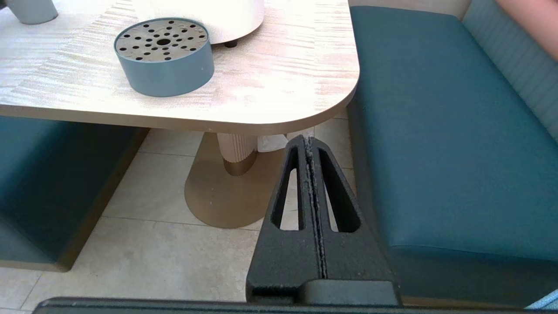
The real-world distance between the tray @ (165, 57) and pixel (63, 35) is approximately 283 mm.
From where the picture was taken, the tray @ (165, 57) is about 339 mm away.
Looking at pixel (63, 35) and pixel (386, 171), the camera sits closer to pixel (63, 35).
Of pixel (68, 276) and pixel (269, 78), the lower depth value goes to pixel (269, 78).
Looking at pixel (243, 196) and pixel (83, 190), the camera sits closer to pixel (83, 190).
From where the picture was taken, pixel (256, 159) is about 1199 mm away.
